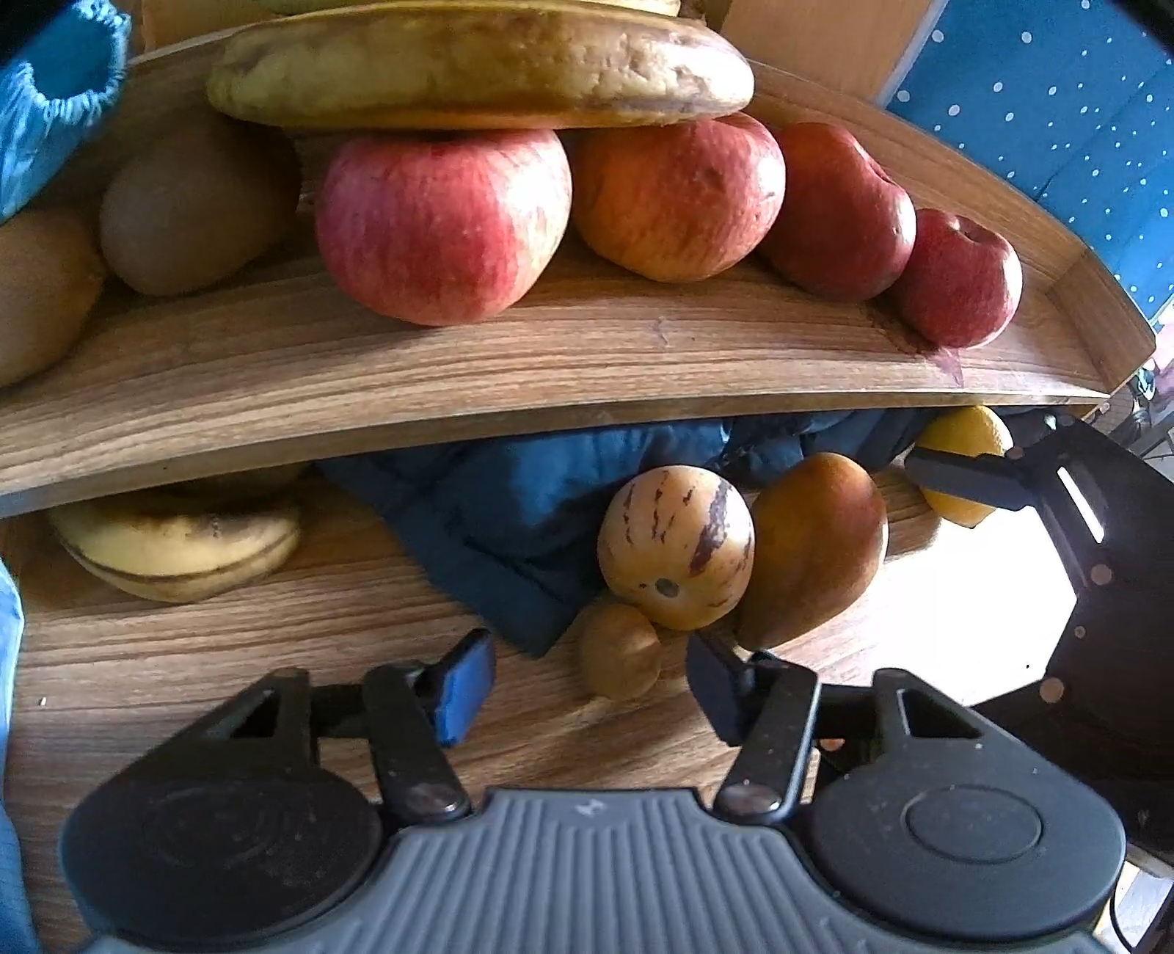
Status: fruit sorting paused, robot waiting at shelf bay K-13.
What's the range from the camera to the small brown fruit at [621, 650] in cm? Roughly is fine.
16 centimetres
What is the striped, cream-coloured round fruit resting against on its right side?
A mango-like orange-brown fruit
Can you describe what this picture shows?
A gripper faces two wooden shelf levels holding various fruits, with dark blue fabric on the lower one.
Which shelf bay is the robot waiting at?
K-13
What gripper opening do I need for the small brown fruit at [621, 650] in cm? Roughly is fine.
3 centimetres
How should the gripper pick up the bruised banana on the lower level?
Gently, with a light grip around its middle
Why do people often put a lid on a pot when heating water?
A lid traps heat, so the water boils faster and uses less energy.
